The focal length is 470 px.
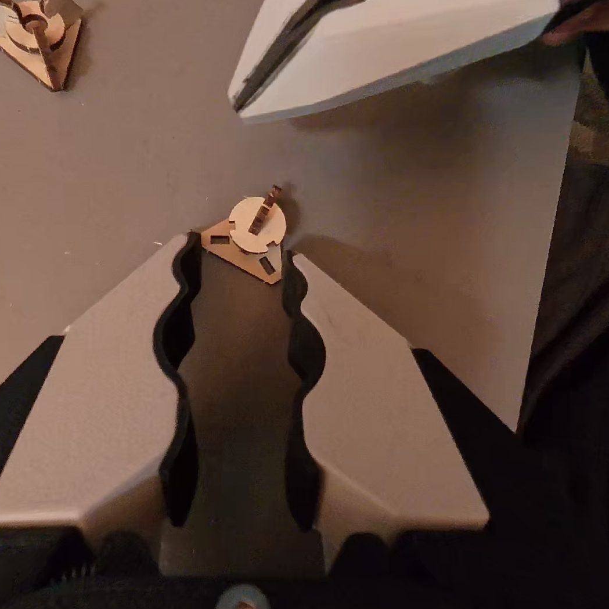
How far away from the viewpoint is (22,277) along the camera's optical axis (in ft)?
0.425

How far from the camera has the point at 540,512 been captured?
6.9 centimetres

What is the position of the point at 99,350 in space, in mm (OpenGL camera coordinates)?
(-41, -9, -88)

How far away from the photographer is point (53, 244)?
5.29 inches

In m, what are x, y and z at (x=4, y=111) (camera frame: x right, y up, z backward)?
(-0.097, 0.062, -0.137)

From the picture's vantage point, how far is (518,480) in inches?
2.89

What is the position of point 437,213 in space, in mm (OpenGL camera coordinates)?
(47, 35, -182)

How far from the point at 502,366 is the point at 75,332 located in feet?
0.473

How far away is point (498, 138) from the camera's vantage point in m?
0.199

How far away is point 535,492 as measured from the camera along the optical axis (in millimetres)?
72

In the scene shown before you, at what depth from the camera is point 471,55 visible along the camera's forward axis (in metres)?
0.101

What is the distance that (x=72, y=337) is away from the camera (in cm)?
9.0

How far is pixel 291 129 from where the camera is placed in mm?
169
